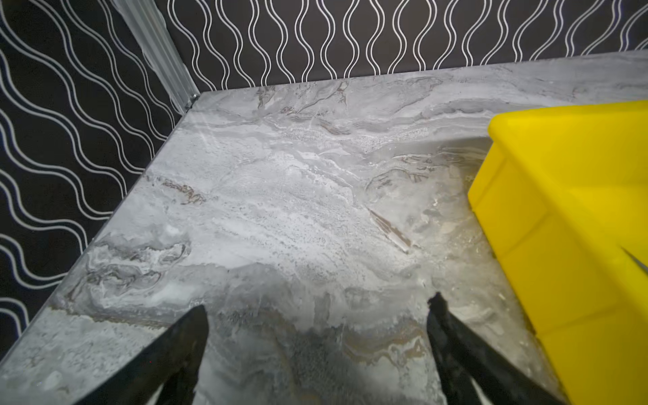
how far left right up down to get on the shallow yellow plastic bin located at [559, 191]
1: right by 125 mm, then up by 35 mm
2: left by 125 mm, then down by 35 mm
3: right by 125 mm, then down by 35 mm
4: left by 125 mm, then up by 35 mm
1
What's the along-axis gap between the gripper tips and the shallow yellow plastic bin located at [559, 191]?
1: 44 mm
2: 68 mm
1
